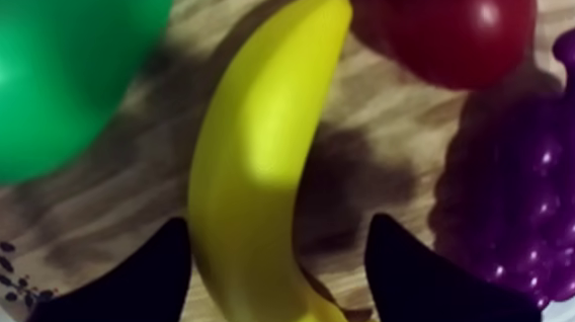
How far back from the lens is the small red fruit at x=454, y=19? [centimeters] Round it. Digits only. 8
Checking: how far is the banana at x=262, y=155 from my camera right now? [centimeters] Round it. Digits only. 10
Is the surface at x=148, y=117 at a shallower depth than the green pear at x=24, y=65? No.
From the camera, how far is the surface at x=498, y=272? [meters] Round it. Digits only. 0.13
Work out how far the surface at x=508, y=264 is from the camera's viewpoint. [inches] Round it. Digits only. 5
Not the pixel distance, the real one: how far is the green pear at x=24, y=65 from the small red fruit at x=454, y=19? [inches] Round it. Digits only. 4
